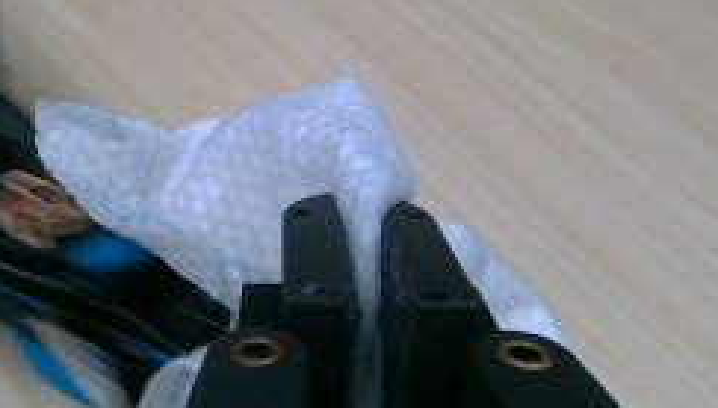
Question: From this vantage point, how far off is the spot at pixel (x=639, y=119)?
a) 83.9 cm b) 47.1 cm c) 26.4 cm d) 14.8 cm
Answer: c) 26.4 cm

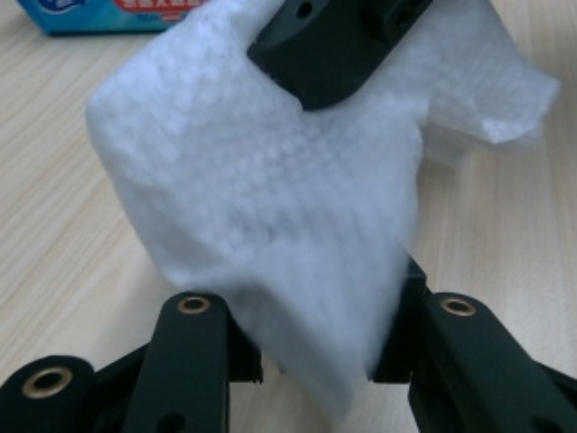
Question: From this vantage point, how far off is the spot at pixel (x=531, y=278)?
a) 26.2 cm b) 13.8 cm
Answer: b) 13.8 cm

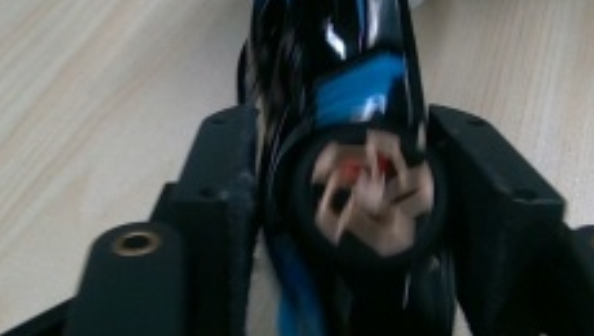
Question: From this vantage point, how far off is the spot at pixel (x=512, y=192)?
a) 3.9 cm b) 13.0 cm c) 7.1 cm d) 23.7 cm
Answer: c) 7.1 cm

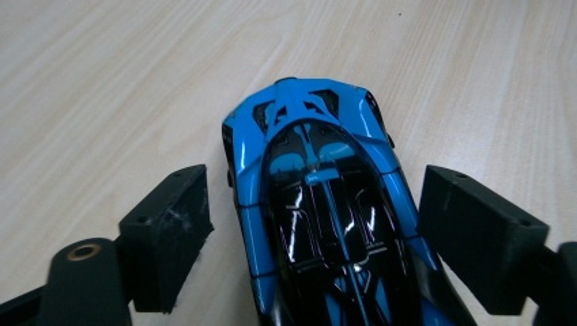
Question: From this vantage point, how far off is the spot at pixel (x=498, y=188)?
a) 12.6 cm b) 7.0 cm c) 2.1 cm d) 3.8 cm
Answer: a) 12.6 cm

